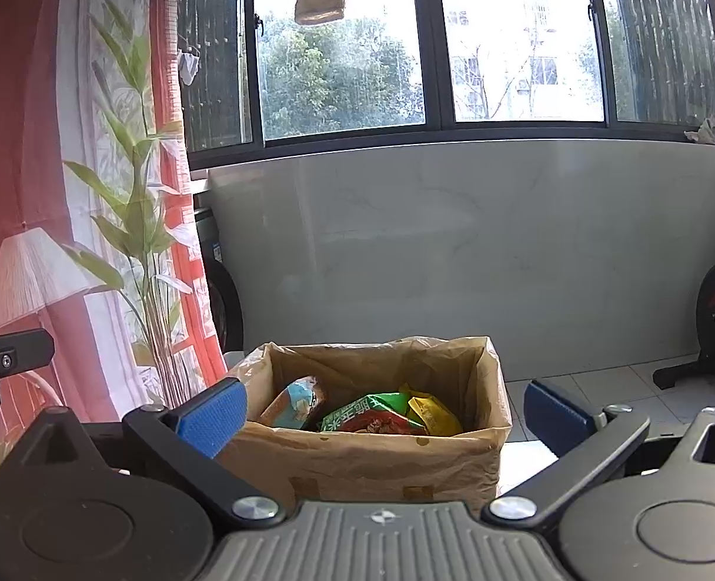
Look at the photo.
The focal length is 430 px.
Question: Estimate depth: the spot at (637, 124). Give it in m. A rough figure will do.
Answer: The spot at (637, 124) sits about 1.5 metres away.

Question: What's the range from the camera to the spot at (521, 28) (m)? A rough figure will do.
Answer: Approximately 1.5 metres.

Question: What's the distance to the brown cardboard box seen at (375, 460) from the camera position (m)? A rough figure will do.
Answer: The brown cardboard box seen at (375, 460) sits about 0.4 metres away.

